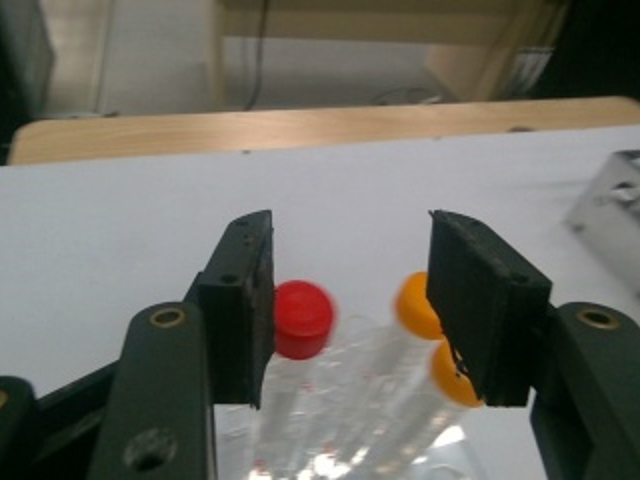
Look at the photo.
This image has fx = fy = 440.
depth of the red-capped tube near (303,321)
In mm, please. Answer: 106 mm
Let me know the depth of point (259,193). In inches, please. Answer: 13.8 in
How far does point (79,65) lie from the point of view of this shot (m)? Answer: 1.828 m
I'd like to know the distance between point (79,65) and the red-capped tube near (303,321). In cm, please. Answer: 215.2 cm
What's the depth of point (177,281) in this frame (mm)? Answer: 277 mm
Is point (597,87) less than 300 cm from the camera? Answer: Yes
